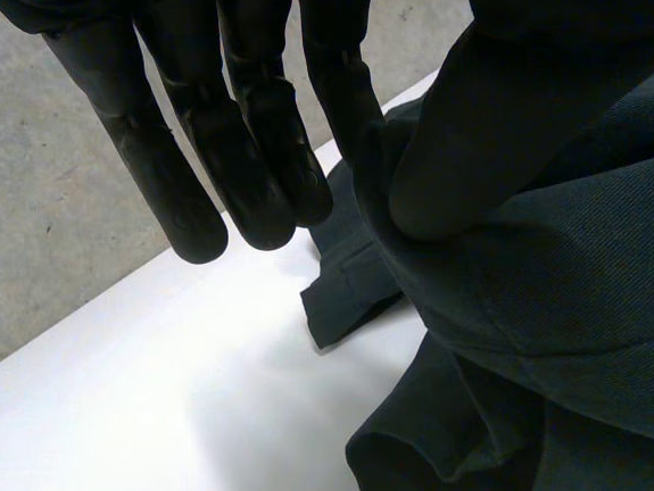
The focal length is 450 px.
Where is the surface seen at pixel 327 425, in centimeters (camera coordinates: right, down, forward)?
(0.0, 8.6, 21.1)

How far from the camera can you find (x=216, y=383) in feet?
0.913

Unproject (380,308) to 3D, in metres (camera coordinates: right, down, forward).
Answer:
(0.032, 0.038, 0.267)

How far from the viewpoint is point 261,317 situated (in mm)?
324

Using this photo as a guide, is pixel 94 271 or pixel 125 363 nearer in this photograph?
pixel 125 363

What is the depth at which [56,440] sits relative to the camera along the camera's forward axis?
0.306 m

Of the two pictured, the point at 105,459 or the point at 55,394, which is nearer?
the point at 105,459

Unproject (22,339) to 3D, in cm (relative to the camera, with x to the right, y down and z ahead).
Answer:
(-36.6, 11.3, 52.1)

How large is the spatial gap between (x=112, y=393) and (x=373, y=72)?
23.85 inches

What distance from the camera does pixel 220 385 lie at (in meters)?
0.276

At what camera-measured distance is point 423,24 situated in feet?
2.500

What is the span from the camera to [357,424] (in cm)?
20.4

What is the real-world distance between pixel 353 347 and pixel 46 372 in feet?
1.117

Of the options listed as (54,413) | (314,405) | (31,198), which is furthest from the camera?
(31,198)

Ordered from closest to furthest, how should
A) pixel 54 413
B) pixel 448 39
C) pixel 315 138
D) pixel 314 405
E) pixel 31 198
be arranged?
pixel 314 405 → pixel 54 413 → pixel 31 198 → pixel 315 138 → pixel 448 39

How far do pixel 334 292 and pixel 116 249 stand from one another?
0.401m

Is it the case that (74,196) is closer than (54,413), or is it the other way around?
(54,413)

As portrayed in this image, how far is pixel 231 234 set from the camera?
0.523 meters

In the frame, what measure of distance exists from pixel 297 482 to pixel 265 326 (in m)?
0.132

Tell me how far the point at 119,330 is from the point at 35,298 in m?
0.178

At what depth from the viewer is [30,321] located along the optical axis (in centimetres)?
52.3

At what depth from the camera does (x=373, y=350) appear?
241 millimetres

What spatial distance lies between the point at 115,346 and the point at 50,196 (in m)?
0.231
